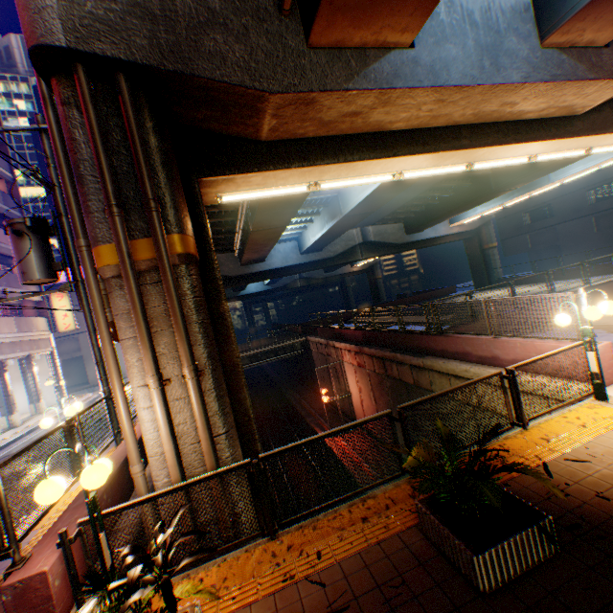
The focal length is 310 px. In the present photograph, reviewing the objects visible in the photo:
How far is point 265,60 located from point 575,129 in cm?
932

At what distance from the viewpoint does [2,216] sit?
2344 centimetres

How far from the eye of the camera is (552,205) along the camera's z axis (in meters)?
36.9

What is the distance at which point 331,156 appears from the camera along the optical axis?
6867 mm

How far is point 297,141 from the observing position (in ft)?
21.9

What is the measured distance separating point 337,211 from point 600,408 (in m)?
15.1

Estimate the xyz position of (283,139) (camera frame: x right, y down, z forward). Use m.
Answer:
(-0.48, -3.57, 6.54)

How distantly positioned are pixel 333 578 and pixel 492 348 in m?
8.04

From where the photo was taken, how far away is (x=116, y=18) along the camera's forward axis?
14.8ft

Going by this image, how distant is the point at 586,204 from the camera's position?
3359 centimetres

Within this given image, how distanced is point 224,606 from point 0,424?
27.0m

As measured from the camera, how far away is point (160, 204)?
197 inches

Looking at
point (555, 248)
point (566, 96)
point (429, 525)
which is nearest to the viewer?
point (429, 525)

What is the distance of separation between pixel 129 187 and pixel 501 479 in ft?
24.3

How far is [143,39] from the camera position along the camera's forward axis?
181 inches

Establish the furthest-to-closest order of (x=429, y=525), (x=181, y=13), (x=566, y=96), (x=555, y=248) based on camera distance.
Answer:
(x=555, y=248)
(x=566, y=96)
(x=181, y=13)
(x=429, y=525)

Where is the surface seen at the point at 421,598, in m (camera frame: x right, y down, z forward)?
(1.22, 3.09, 3.25)

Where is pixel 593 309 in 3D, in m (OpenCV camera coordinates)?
(5.40, 0.06, 5.77)

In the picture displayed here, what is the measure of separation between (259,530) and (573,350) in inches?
306

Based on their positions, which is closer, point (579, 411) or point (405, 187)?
point (579, 411)

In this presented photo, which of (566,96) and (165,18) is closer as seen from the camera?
(165,18)

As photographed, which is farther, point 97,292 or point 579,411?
point 579,411

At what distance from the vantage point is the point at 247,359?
31016 mm
